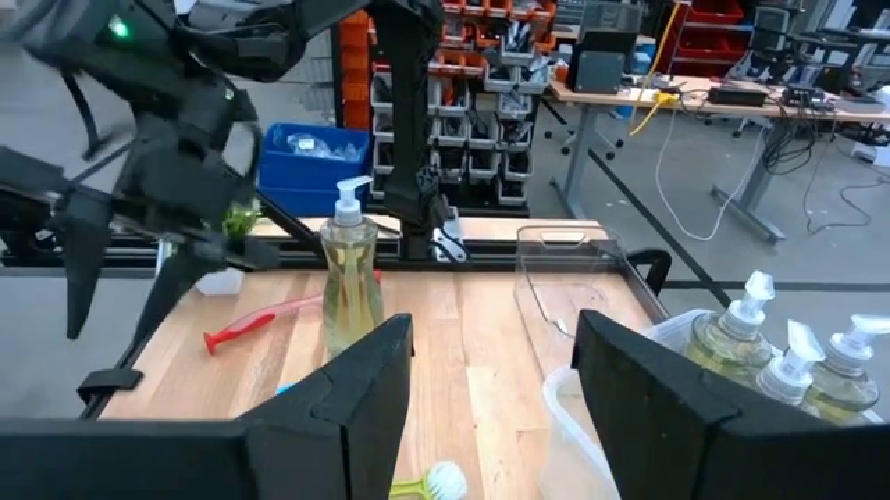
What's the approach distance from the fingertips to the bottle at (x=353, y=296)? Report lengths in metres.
approx. 0.377 metres

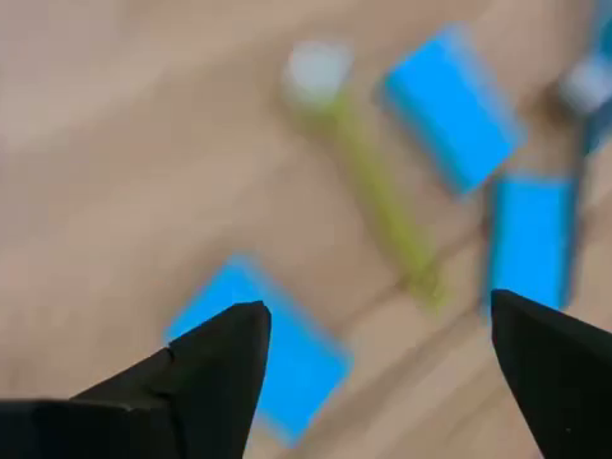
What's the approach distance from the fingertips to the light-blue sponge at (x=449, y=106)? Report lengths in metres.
approx. 0.218 metres

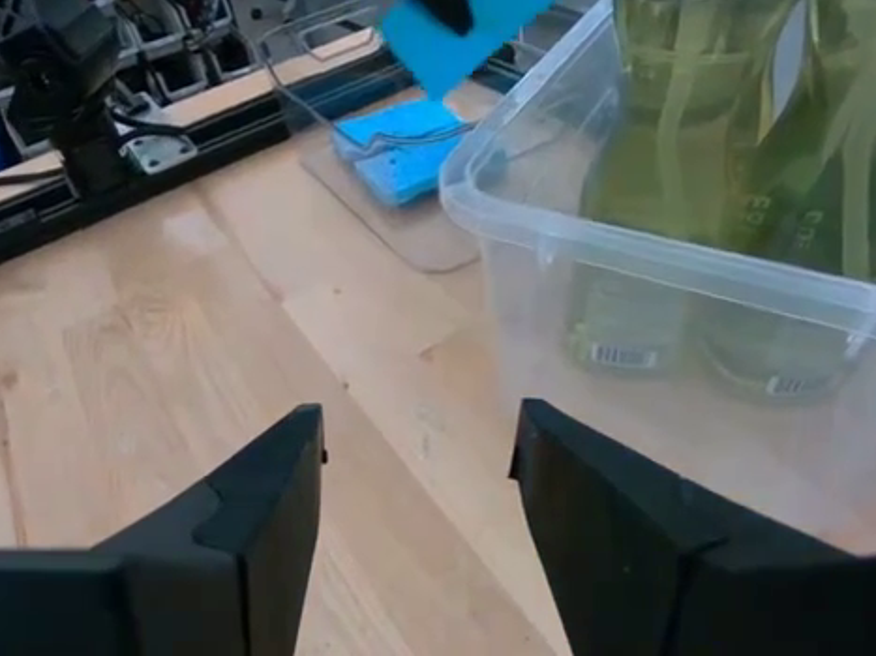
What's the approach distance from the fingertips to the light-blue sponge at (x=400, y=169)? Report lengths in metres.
approx. 0.396 metres

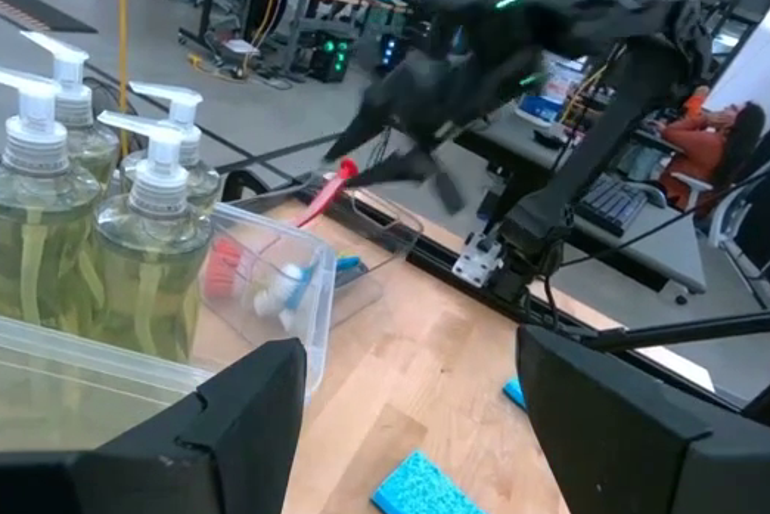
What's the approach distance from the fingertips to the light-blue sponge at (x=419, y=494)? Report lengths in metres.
approx. 0.203 metres

